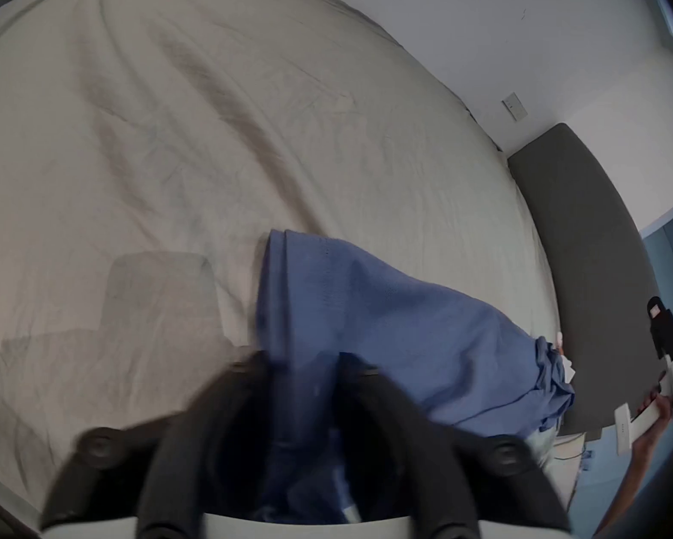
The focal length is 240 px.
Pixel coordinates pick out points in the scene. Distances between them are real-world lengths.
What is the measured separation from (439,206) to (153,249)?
11.28 inches

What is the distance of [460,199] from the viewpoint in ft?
1.10

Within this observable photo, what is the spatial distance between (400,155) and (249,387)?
0.27m

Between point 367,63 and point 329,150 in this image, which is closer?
point 329,150

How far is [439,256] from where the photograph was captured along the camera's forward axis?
0.23m

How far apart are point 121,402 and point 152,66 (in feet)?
0.74

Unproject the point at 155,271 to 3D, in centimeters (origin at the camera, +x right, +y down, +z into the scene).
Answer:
(-8.0, 0.2, 8.9)

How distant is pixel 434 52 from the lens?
811 millimetres

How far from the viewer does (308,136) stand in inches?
6.94

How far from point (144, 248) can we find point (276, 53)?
0.27m

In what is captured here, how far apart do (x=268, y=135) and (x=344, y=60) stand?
28.9 centimetres

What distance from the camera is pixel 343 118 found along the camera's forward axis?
218mm

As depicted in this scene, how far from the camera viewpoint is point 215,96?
13.5 centimetres

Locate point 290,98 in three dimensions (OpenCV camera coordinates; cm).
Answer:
(-3.8, -15.4, 18.2)

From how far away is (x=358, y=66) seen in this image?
31.8 cm

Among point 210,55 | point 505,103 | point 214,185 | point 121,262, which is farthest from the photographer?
point 505,103

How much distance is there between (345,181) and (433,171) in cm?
18.7

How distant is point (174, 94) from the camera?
0.374 ft

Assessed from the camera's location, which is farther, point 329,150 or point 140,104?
point 329,150

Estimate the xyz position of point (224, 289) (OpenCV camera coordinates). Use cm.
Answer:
(-5.2, 1.0, 10.7)

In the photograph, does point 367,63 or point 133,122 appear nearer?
point 133,122

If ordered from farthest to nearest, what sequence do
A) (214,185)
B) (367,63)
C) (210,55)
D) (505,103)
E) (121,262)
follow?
(505,103) > (367,63) > (210,55) > (214,185) > (121,262)

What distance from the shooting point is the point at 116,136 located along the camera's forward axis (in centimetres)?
8.5
